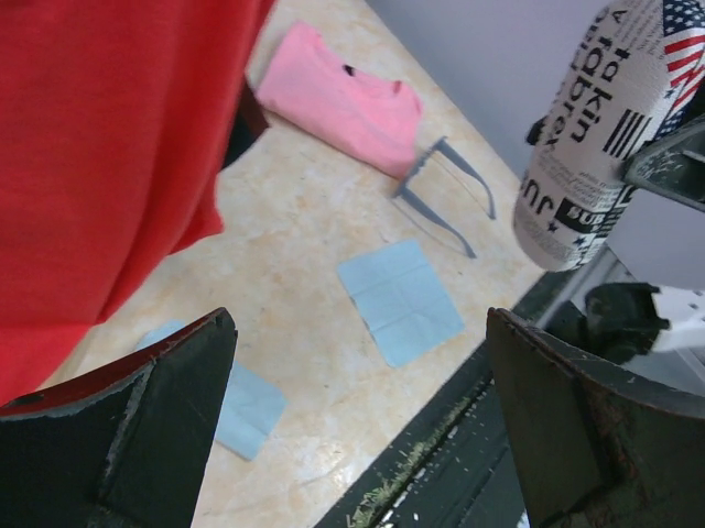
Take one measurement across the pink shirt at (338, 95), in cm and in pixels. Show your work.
Real size ≈ 23.3 cm
Edges: (273, 58), (413, 139)
Size in pixels = sqrt((413 - 273)^2 + (139 - 58)^2) = 162 px
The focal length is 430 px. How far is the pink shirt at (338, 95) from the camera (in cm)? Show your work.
Distance = focal length * real size / size in pixels = 430 * 23.3 / 162 = 61.8 cm
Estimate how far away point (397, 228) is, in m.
0.583
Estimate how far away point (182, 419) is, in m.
0.107
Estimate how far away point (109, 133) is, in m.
0.197
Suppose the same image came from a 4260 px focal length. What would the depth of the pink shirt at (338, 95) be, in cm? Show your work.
Distance = focal length * real size / size in pixels = 4260 * 23.3 / 162 = 612.7 cm
